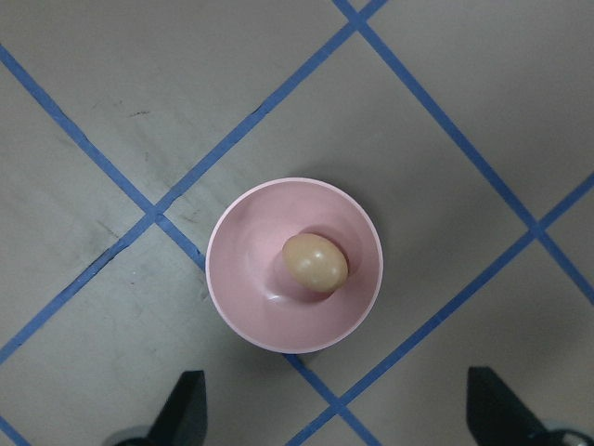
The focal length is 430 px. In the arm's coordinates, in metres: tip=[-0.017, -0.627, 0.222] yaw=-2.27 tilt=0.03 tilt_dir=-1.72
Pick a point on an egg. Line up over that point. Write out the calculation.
Egg: pixel (316, 264)
Where the gripper would land: (309, 274)
Error right in the image ≈ 0.006 m
Error up in the image ≈ 0.009 m
Image right, in the arm's axes = (cos(yaw), sin(yaw)) = (cos(-2.27), sin(-2.27)) = (-0.644, -0.765)
Image up, in the arm's axes = (-sin(yaw), cos(yaw)) = (0.765, -0.644)
Move = error right · image right + error up · image up = 0.006 · (-0.644, -0.765) + 0.009 · (0.765, -0.644) = (0.003, -0.010) m
Target = tip + move = (-0.017, -0.627) + (0.003, -0.010) = (-0.014, -0.637) m
Distance to move = √(0.003² + (-0.010)²) = 0.010 m
Lined up already (within 0.02 m)? 0.010 < 0.02, so yes
